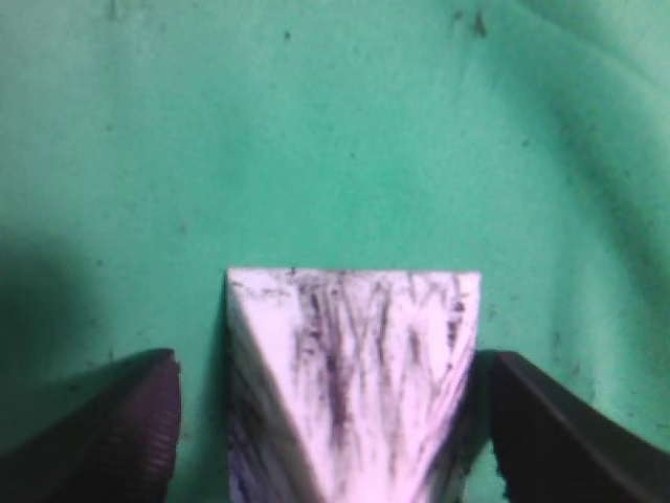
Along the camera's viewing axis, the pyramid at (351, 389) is 10.9 cm out.
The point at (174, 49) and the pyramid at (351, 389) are 8.3 cm apart.
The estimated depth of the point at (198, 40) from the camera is 11.5 cm.
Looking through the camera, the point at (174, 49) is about 11.4 cm away.
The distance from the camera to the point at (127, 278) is 11.8 cm.
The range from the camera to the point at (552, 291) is 12.4 cm.
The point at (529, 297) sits 12.3 cm from the camera.
